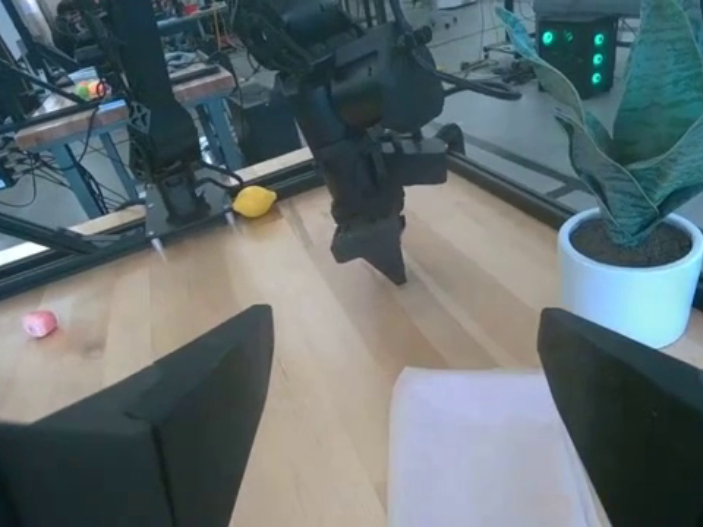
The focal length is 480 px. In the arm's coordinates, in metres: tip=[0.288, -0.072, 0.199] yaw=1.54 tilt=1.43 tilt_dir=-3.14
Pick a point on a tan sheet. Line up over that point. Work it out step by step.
Tan sheet: pixel (479, 439)
Where the gripper would land: below the image
Offset right in the image ≈ 0.023 m
Offset up in the image ≈ 0.125 m
Image right, in the arm's axes = (cos(yaw), sin(yaw)) = (cos(1.54), sin(1.54)) = (0.031, 1.000)
Image up, in the arm's axes = (-sin(yaw), cos(yaw)) = (-1.000, 0.031)
Move = offset right × image right + offset up × image up = 0.023 × (0.031, 1.000) + 0.125 × (-1.000, 0.031) = (-0.124, 0.027) m
Goal = tip + move = (0.288, -0.072) + (-0.124, 0.027) = (0.164, -0.045) m
Distance to move = √((-0.124)² + 0.027²) = 0.127 m
Already lined up (within 0.02 m)? 0.127 ≥ 0.02, so no
